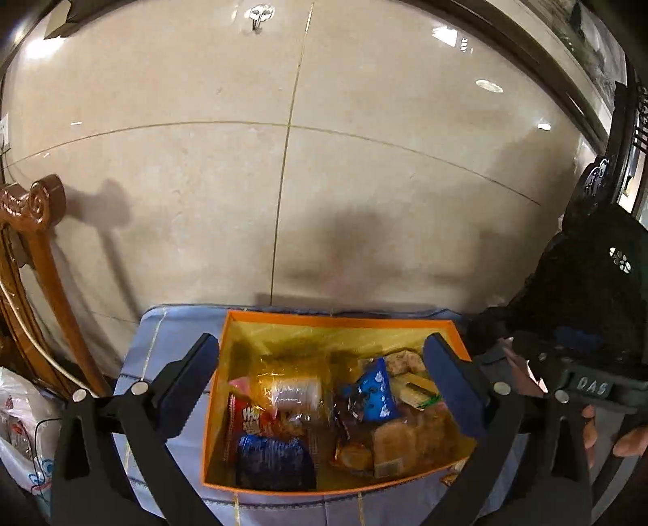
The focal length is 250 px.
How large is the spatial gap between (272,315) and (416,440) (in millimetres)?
249

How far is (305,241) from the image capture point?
0.346 metres

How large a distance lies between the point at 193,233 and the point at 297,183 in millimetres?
163

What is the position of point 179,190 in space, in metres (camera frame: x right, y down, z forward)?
(-0.186, -0.100, 0.277)

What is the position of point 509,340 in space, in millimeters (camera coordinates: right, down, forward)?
(450, 176, 453)

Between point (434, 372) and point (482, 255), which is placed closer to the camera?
point (434, 372)

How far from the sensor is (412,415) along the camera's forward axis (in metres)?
0.288

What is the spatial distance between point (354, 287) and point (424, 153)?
9.24 inches

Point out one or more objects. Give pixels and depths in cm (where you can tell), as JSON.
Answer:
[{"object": "beige tiled wall", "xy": [284, 162], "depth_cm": 27.4}, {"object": "blue cloth", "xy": [162, 348], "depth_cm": 33.3}, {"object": "carved wooden chair", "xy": [48, 268]}, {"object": "plastic bag", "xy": [20, 425]}, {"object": "orange box", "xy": [342, 323], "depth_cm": 32.6}, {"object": "dark blue cookie pack", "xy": [276, 461], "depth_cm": 20.1}]

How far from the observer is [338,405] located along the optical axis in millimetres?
270

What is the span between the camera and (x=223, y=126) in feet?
0.778

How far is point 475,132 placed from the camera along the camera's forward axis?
0.843ft

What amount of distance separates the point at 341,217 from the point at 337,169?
0.068 meters

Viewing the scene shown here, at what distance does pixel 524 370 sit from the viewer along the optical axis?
39.1cm

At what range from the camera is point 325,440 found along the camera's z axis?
0.259 meters

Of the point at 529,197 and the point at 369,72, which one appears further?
the point at 529,197

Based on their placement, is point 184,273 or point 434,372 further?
point 184,273

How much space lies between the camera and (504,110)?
23.1cm
